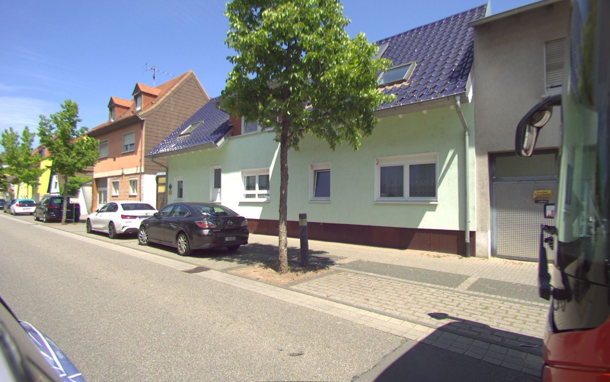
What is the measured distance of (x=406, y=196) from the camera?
9.74m

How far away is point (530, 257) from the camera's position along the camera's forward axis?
791 cm

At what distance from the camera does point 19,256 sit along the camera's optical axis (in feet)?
27.0

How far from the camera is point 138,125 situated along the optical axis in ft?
72.1

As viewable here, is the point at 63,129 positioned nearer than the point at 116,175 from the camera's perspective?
Yes

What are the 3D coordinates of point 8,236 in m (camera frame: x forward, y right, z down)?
(12.80, -11.78, 1.84)

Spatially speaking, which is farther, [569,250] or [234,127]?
[234,127]

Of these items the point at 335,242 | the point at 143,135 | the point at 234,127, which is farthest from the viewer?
the point at 143,135

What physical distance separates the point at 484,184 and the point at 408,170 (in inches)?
83.4

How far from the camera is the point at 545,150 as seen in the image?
307 inches

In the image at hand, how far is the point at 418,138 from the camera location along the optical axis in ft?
30.9

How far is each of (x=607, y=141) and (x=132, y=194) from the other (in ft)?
80.8

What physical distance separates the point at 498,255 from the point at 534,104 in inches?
148

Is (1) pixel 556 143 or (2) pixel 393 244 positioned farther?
(2) pixel 393 244

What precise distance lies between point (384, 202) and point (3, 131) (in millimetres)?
38934

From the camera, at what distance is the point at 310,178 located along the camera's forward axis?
12066 mm

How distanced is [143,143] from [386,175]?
17589 millimetres

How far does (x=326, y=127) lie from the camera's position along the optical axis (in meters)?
8.23

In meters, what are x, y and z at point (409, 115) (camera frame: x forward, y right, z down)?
(9.66, 3.33, -2.19)

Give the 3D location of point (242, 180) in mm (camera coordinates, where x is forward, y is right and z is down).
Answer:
(14785, -2688, -451)

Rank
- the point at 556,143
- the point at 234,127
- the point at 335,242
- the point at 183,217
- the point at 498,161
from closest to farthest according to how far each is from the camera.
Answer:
1. the point at 556,143
2. the point at 498,161
3. the point at 183,217
4. the point at 335,242
5. the point at 234,127

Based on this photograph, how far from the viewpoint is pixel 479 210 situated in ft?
27.5

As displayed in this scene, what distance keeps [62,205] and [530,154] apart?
24.3 m
